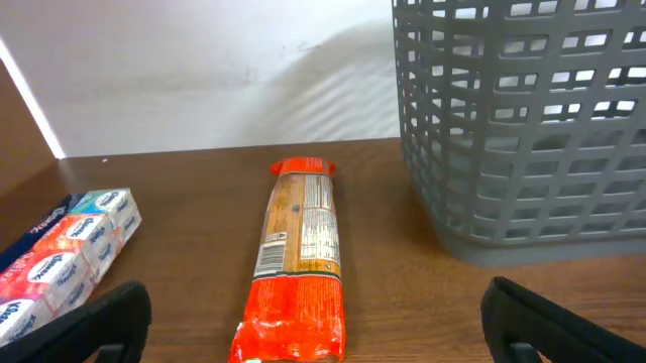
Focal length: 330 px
How far left or right should I steer the arm to line up with the long orange packet at (293, 326) in cm? Answer in a sentence.
That's 2.3 centimeters to the left.
The long orange packet at (293, 326) — depth in cm? Tell me briefly.
Estimated at 24.8 centimeters.
Please report the up or down distance, in the wrist camera image, between the gripper's pointing line and the long orange packet at (293, 326). Report lengths in cm. Tell me briefly.
About 13.5 centimeters down.
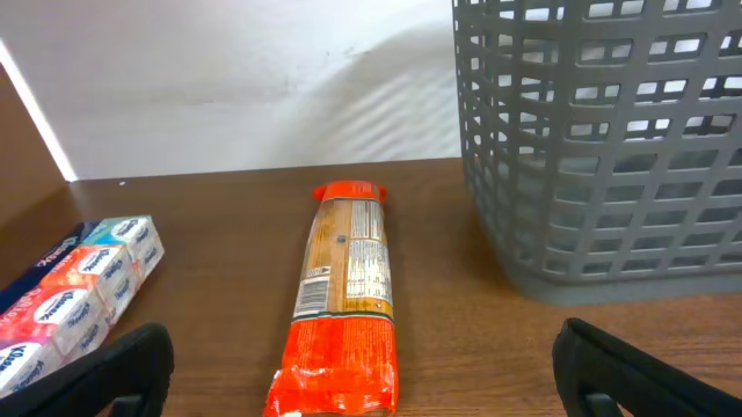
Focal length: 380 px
How far left or right should I steer the arm to line up with the long orange packet at (336, 377) in cm? Answer in a sentence.
That's 2.3 centimeters to the left.
The long orange packet at (336, 377) — depth in cm? Tell me briefly.
Estimated at 24.7 centimeters.
Please report the up or down distance, in the wrist camera image, between the gripper's pointing line and the long orange packet at (336, 377). Report lengths in cm. Tell me briefly.
About 13.6 centimeters down.
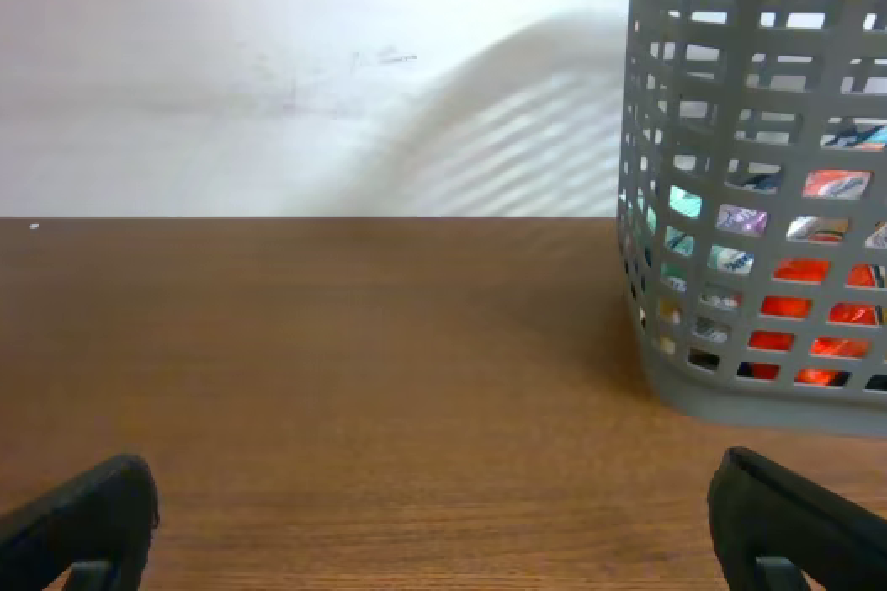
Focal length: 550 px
How far left or right should I steer the arm to line up with the basket at (802, 206) in cm? Answer in a sentence.
That's 16.3 centimeters to the right.
The basket at (802, 206) — depth in cm? Tell me briefly.
Estimated at 24.9 centimeters.
